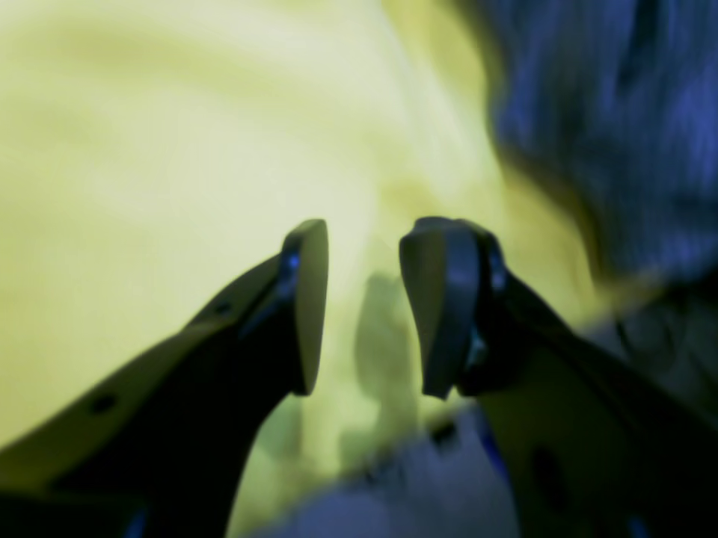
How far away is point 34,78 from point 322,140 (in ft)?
0.310

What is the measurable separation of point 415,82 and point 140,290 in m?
0.127

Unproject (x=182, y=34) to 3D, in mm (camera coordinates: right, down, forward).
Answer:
(-61, -82, 147)

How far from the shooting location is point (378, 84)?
0.515 feet

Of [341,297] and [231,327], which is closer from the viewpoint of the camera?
[231,327]

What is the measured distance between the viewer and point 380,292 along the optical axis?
0.522 ft

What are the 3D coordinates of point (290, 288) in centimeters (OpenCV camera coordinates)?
(-1.5, 0.4, 8.9)

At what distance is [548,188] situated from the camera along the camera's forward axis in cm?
16.7

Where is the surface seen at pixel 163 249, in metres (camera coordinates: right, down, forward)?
(-0.067, -0.007, 0.145)

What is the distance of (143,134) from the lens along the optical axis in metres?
0.144

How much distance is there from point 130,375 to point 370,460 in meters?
0.118

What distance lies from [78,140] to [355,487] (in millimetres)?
159

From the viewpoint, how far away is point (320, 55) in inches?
6.05

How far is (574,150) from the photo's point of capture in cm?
15.7

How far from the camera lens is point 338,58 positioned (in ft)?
0.507

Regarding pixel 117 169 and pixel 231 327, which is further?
pixel 117 169

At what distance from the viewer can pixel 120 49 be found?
144 millimetres

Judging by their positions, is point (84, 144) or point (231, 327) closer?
point (231, 327)

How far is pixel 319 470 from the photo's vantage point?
15.7cm

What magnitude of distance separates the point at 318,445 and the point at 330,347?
0.038 metres

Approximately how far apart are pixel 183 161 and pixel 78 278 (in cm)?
5.2
